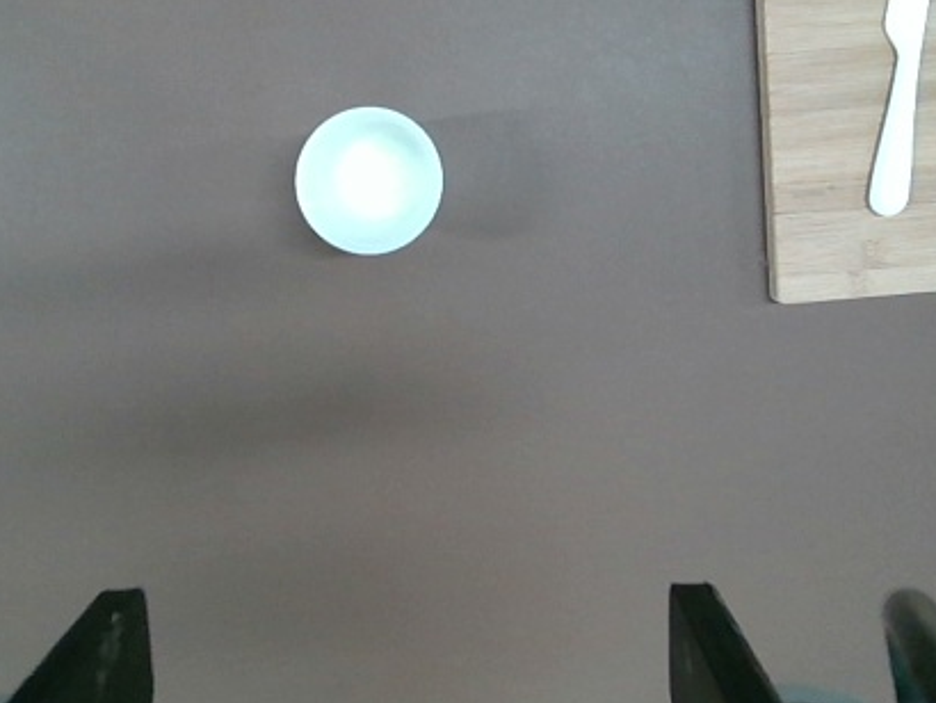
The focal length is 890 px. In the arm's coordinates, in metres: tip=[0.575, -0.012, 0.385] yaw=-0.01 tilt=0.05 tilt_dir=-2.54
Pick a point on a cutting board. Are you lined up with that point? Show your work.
Cutting board: pixel (838, 240)
Going straight down, the gripper lands at: (467, 285)
Offset right in the image ≈ 0.223 m
Offset up in the image ≈ 0.027 m
Image right, in the arm's axes = (cos(yaw), sin(yaw)) = (cos(-0.01), sin(-0.01)) = (1.000, -0.010)
Image up, in the arm's axes = (-sin(yaw), cos(yaw)) = (0.010, 1.000)
Move = offset right * image right + offset up * image up = 0.223 * (1.000, -0.010) + 0.027 * (0.010, 1.000) = (0.223, 0.025) m
New position = tip + move = (0.575, -0.012) + (0.223, 0.025) = (0.798, 0.013) m
Length of the move = sqrt(0.223^2 + 0.025^2) = 0.224 m
Lined up (within 0.02 m)? 0.224 >= 0.02, so no
